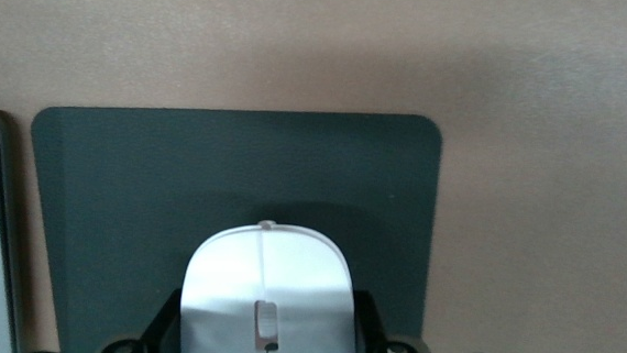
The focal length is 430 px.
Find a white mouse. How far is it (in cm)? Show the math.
Position in the image: (266, 307)
Endpoints: (182, 324), (353, 321)
Size in the image = √((353 - 182)² + (324 - 321)²) = 171 px
Real size ≈ 5.3 cm
Distance = focal length × real size / size in the image = 430 × 5.3 / 171 = 13.3 cm
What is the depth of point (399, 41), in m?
0.16
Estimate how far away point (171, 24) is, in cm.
15.8
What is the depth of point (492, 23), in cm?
15.5
